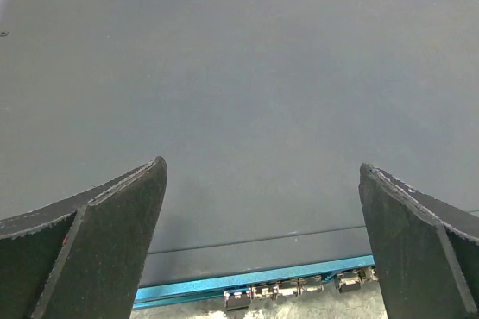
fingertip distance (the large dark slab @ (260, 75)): 12.3 centimeters
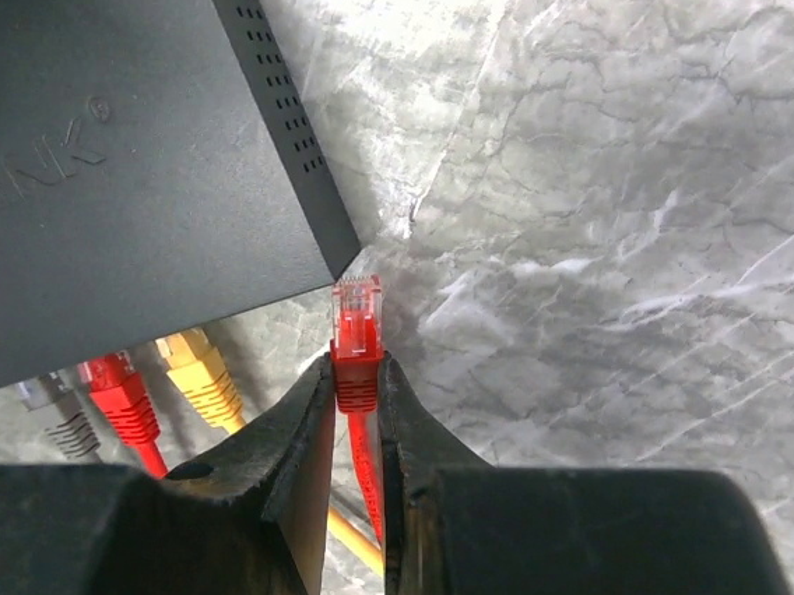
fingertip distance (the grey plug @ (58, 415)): 10.3 centimeters
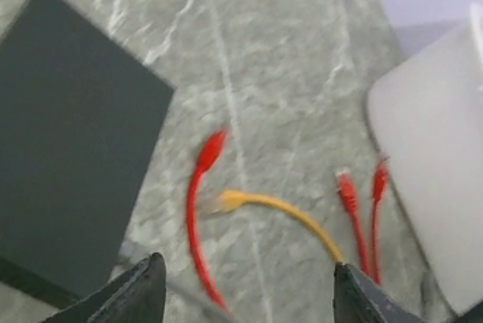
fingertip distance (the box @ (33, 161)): 16.6 centimeters
